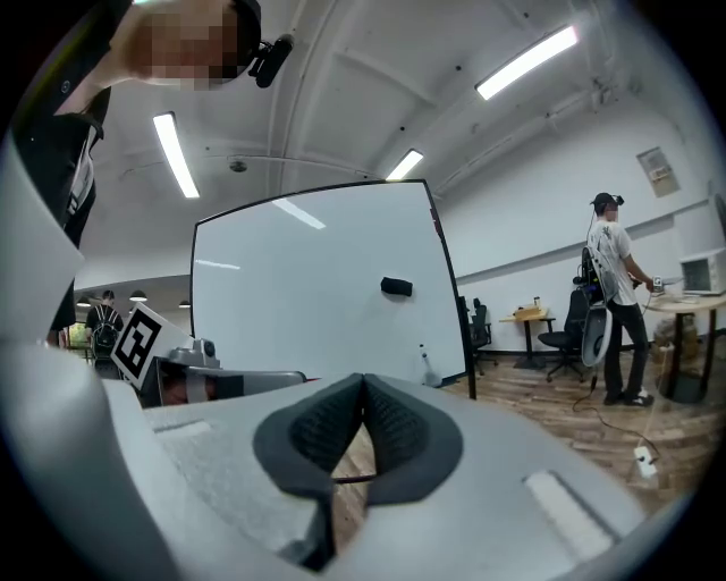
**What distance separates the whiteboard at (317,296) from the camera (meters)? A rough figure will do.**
0.6 meters

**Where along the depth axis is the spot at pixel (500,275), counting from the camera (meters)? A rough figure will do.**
2.3 meters

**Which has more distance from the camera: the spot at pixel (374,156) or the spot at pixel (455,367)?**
The spot at pixel (374,156)

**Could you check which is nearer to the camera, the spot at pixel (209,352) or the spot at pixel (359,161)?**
The spot at pixel (209,352)

